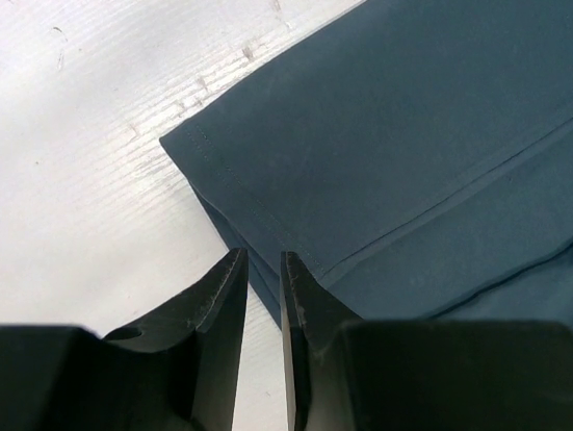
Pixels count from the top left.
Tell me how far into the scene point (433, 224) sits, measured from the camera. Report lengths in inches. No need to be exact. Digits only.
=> 10
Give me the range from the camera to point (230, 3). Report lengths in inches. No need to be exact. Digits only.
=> 8
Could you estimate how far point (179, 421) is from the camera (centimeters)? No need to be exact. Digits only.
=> 6
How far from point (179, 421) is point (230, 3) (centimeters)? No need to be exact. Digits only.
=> 21
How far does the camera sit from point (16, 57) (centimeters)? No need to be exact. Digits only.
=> 21
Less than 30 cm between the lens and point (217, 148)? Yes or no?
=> Yes.
